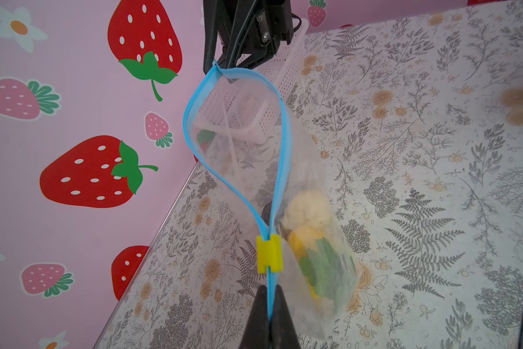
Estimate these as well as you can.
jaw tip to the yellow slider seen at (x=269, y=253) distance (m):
0.029
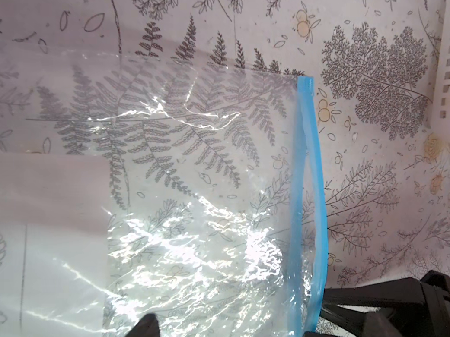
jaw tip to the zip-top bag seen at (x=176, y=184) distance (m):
0.111
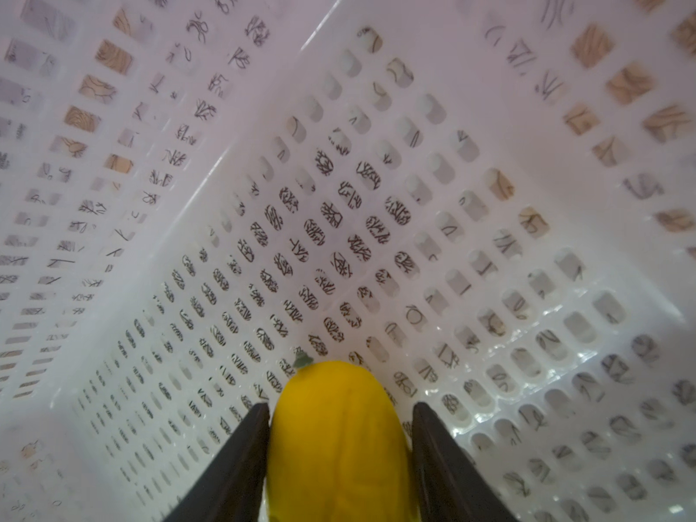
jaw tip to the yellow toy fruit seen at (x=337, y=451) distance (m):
0.015
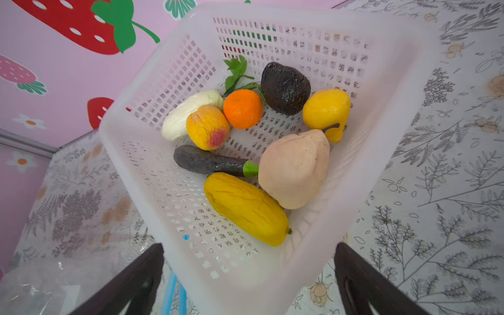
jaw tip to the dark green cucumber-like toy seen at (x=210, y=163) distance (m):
0.174
